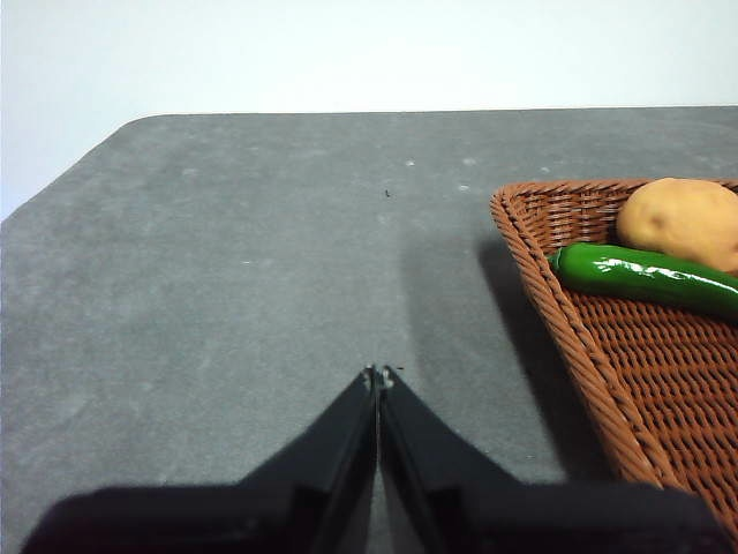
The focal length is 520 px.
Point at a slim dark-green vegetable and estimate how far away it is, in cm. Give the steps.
Position in the image: (646, 277)
Edges: (640, 300), (649, 252)
Size in the image = √((649 − 640)² + (300 − 252)²) = 49 px
Actual size ≈ 3.0 cm
Distance = focal length × actual size ÷ size in the image = 520 × 3.0 ÷ 49 = 31.8 cm
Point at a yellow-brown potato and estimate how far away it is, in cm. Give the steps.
Position in the image: (680, 222)
Edges: (674, 255), (695, 179)
Size in the image = √((695 − 674)² + (255 − 179)²) = 79 px
Actual size ≈ 5.3 cm
Distance = focal length × actual size ÷ size in the image = 520 × 5.3 ÷ 79 = 34.9 cm
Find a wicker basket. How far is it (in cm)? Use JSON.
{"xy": [577, 346], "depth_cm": 22.5}
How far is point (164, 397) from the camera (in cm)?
28.9
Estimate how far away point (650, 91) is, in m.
0.76
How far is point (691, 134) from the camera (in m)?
0.66
